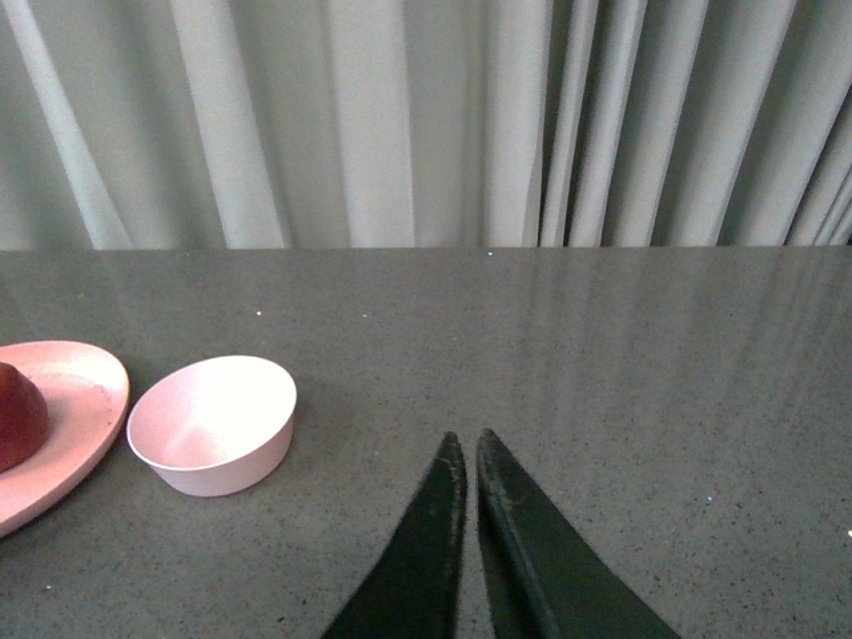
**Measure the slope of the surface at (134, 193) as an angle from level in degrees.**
88°

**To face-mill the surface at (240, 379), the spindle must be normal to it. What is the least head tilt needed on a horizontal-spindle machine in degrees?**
27°

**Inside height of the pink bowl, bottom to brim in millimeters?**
38 mm

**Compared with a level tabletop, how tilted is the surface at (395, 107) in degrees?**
87°

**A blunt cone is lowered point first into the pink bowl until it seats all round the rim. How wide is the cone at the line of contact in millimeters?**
115 mm

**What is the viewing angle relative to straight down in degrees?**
58°

